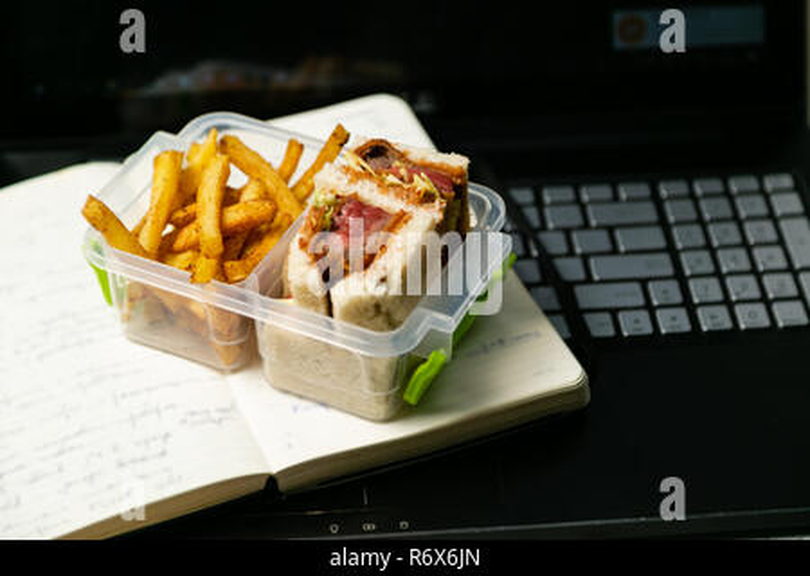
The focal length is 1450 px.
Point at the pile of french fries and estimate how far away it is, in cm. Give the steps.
Position in the image: (213, 220)
Edges: (128, 290), (339, 125)
Size in the image = √((339 − 128)² + (290 − 125)²) = 268 px
Actual size ≈ 12.1 cm
Depth = focal length × actual size / size in the image = 1450 × 12.1 / 268 = 65.5 cm
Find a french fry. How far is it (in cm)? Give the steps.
Position in the image: (227, 224)
Edges: (171, 247), (274, 204)
Size in the image = √((274 − 171)² + (247 − 204)²) = 112 px
Actual size ≈ 5.0 cm
Depth = focal length × actual size / size in the image = 1450 × 5.0 / 112 = 64.7 cm
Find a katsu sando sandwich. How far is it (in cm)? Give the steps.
Position in the image: (375, 231)
Edges: (314, 310), (434, 152)
Size in the image = √((434 − 314)² + (310 − 152)²) = 198 px
Actual size ≈ 8.4 cm
Depth = focal length × actual size / size in the image = 1450 × 8.4 / 198 = 61.5 cm
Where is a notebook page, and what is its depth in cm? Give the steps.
Position in the image: (449, 402)
Edges: (258, 438), (564, 344)
Size in the image = √((564 − 258)² + (438 − 344)²) = 320 px
Actual size ≈ 14.4 cm
Depth = focal length × actual size / size in the image = 1450 × 14.4 / 320 = 65.2 cm
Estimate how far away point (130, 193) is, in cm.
68.8
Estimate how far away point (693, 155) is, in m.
0.795
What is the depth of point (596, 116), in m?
0.808
